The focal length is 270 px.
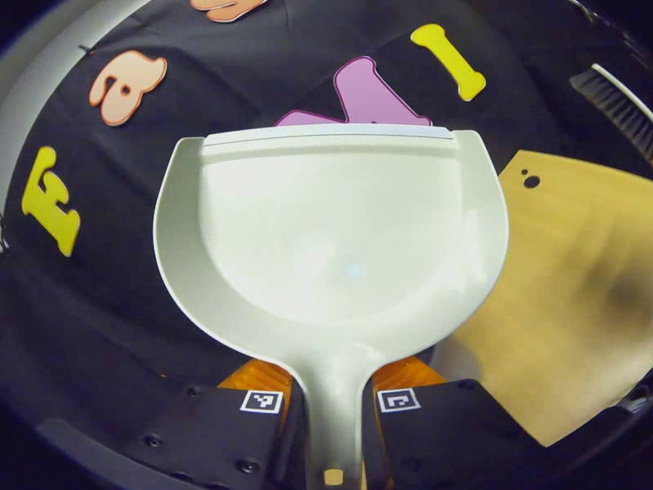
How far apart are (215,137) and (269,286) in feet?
0.34

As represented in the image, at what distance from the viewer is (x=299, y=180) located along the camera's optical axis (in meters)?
0.14

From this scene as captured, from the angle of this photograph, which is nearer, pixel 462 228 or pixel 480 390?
pixel 480 390

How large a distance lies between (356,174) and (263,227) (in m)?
0.06

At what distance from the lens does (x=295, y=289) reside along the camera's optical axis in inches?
5.28

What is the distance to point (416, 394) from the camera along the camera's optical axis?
70 mm

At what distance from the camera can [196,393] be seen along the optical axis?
0.07 meters

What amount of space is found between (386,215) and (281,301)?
7.6 centimetres

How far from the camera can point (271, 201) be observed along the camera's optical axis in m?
0.14

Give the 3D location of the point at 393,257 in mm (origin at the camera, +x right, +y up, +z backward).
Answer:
(35, -8, -135)

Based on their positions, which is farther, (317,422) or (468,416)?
(317,422)

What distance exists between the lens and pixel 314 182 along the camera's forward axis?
140mm

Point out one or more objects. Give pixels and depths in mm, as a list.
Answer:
- white dustpan (331, 230): 138 mm

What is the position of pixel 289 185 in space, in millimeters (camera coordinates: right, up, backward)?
(-20, 37, -140)

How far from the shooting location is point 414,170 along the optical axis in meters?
0.14

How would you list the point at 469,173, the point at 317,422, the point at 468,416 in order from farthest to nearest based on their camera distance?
the point at 469,173 → the point at 317,422 → the point at 468,416

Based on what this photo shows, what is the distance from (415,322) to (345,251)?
0.05m

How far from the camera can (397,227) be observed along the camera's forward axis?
0.14 meters
